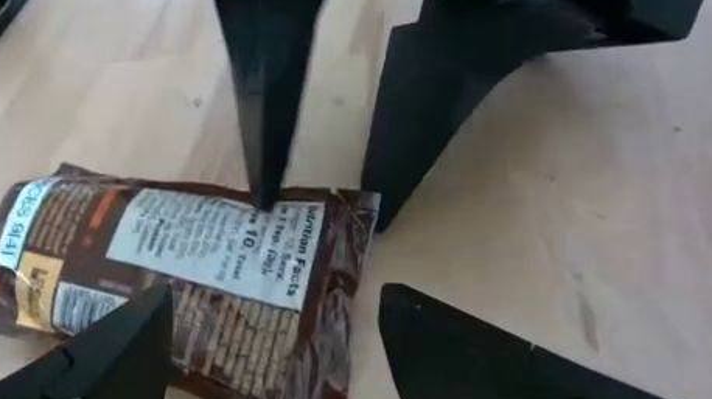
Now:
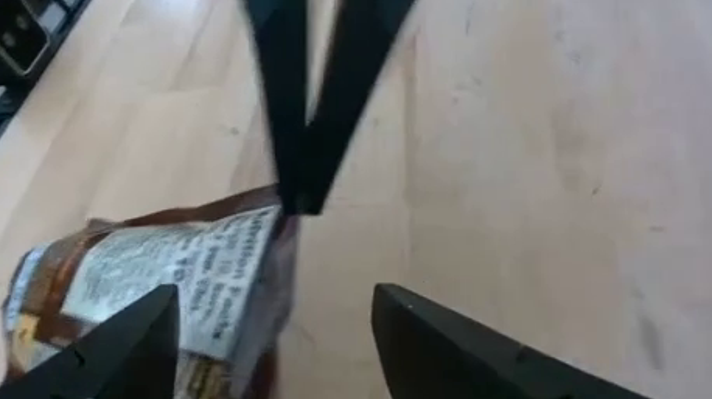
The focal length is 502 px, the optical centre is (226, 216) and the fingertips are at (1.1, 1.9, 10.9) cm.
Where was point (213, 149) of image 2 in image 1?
[174, 119]
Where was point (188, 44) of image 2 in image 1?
[156, 13]
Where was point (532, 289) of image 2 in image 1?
[481, 268]
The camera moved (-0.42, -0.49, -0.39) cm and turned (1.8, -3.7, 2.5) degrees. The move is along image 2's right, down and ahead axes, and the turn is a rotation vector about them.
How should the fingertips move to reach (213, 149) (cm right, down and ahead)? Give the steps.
Match in image 1: (174, 119)
Lens distortion: small
Without the rotation = (174, 119) rotated by (-1.8, 3.7, -2.5) degrees = (203, 137)
Shift in y = 137 − 149 = -12 px
Pixels from centre = 137 − 216 = -79 px
Depth = (focal length × move down − pixels from centre × move ahead) / shift = (502 × (-0.49) − (-79) × (-0.39)) / (-12) = (-245.98 − 30.81) / (-12) = -276.79 / (-12) = 23.1 cm
Right of the camera = (x − centre x) × depth / focal length = (213 − 226) × 23.1 / 502 = -0.6 cm
Down from the camera = (y − centre y) × depth / focal length = (149 − 216) × 23.1 / 502 = -3.1 cm
From the fingertips = (right, down, depth) − fingertips = (-0.6, -3.1, 23.1) − (1.1, 1.9, 10.9) = (-1.7, -5.0, 12.2) cm
Between the fingers? no
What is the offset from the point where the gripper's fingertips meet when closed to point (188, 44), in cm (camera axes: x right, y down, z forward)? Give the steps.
Match in image 1: (156, 13)
Lens distortion: small
Without the rotation = (156, 13) rotated by (-1.8, 3.7, -2.5) degrees = (181, 35)
Shift in y = 35 − 44 = -9 px, too small to triangulate
Depth by eye ≈ 29.3 cm
Right of the camera = (x − centre x) × depth / focal length = (188 − 226) × 29.3 / 502 = -2.2 cm
Down from the camera = (y − centre y) × depth / focal length = (44 − 216) × 29.3 / 502 = -10.0 cm
From the fingertips = (right, down, depth) − fingertips = (-2.2, -10.0, 29.3) − (1.1, 1.9, 10.9) = (-3.3, -11.9, 18.4) cm
Between the fingers? no
